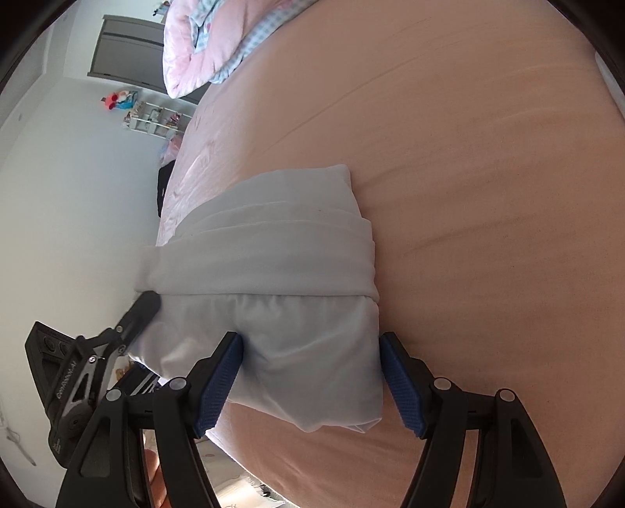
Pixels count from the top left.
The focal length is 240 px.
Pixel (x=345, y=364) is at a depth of 9.9 centimeters.
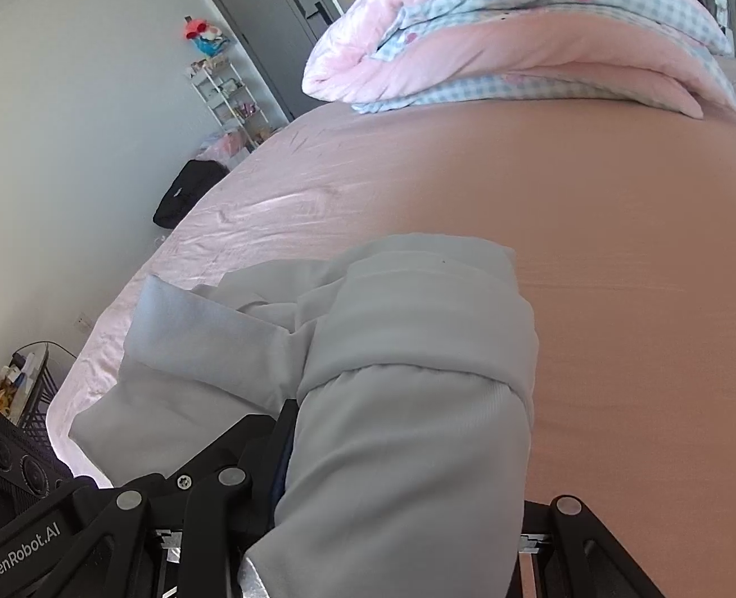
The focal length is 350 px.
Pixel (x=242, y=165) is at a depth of 101.5 centimeters.
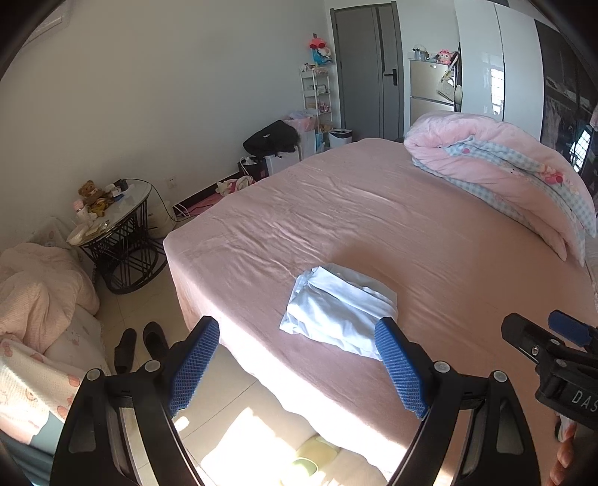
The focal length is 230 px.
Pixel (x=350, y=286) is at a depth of 37.9 centimeters.
